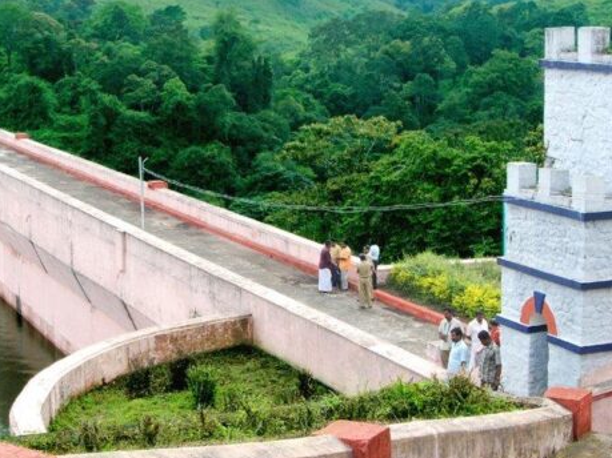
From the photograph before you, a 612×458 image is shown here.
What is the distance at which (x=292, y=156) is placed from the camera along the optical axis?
44228 millimetres

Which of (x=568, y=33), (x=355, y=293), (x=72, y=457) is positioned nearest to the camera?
(x=72, y=457)

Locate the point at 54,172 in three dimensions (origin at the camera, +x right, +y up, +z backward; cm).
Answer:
(-655, 147, -3431)

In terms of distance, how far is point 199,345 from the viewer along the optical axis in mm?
17756

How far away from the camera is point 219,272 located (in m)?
19.4

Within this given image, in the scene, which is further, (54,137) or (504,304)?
(54,137)

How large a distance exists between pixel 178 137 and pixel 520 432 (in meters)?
40.9

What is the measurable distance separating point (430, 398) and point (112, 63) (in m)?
47.8

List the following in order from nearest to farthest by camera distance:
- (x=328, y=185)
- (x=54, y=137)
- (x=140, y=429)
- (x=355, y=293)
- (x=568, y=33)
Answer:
(x=140, y=429)
(x=568, y=33)
(x=355, y=293)
(x=328, y=185)
(x=54, y=137)

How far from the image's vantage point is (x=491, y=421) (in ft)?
32.2

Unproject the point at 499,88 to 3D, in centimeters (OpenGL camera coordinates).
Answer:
(831, 605, -5756)

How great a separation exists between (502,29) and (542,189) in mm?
63426

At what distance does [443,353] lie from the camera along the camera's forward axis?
15323 millimetres

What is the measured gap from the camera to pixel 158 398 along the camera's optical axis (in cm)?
1631

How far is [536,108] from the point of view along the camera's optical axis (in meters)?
49.7

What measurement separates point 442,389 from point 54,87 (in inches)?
2176

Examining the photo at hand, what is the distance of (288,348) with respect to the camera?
56.2 feet

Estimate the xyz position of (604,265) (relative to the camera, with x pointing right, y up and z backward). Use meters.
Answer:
(2.99, -0.37, -13.42)

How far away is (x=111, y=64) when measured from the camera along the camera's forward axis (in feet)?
186

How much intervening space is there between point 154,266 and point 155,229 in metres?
3.95

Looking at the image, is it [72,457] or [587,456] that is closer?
[72,457]

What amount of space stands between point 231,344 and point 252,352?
0.34 metres

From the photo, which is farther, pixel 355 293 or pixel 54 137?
pixel 54 137
